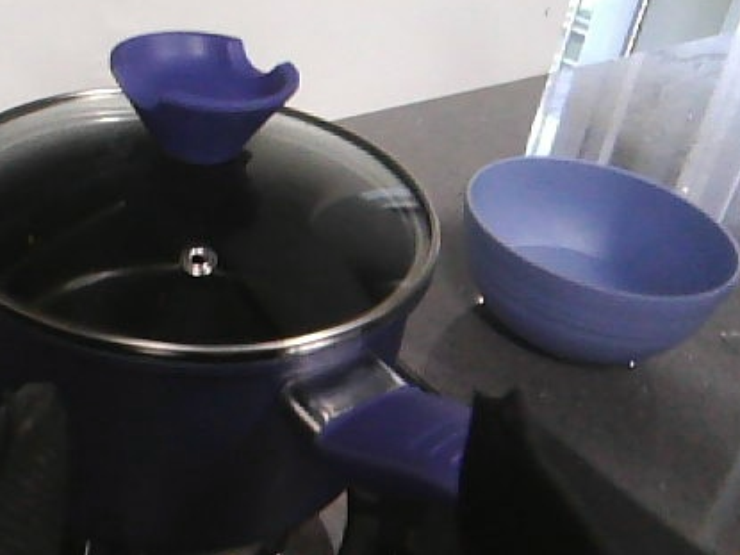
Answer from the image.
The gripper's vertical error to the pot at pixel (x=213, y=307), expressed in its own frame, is 4 centimeters down.
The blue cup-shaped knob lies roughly 19 centimeters from the fingertips.
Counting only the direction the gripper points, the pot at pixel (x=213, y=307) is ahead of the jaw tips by 12 centimeters.
